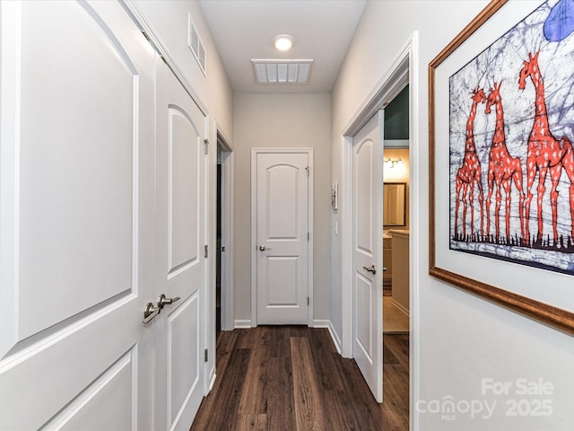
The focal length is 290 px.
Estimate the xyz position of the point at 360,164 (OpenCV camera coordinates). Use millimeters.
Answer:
(600, -411, 2393)

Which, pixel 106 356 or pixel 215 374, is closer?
pixel 106 356

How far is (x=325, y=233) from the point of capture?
3.37 metres

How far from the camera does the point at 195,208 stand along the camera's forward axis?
1.86 m

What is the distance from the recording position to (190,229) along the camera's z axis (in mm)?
1769

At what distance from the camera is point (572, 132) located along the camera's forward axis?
0.60 meters

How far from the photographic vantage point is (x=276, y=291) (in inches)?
133

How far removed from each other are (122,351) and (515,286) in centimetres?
120

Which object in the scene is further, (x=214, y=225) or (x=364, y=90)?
(x=214, y=225)

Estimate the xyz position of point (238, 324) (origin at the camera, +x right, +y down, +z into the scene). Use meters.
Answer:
(-0.56, 1.24, 3.35)

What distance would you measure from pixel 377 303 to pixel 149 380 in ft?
4.62

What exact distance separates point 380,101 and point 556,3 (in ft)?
4.02

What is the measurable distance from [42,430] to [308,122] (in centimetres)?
321

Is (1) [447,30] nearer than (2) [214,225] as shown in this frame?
Yes

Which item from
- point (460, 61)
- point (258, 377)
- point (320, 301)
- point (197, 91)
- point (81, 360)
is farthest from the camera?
point (320, 301)

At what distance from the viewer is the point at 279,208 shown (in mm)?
3369

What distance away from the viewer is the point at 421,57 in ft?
3.98

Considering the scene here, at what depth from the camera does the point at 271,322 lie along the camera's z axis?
11.1 ft

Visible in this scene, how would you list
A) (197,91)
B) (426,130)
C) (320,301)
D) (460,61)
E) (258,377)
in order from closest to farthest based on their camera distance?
(460,61)
(426,130)
(197,91)
(258,377)
(320,301)

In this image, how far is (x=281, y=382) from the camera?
2.24 meters

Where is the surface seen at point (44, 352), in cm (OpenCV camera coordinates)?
(-55, 31, 67)

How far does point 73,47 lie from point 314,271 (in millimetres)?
2962

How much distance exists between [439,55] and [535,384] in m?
1.04
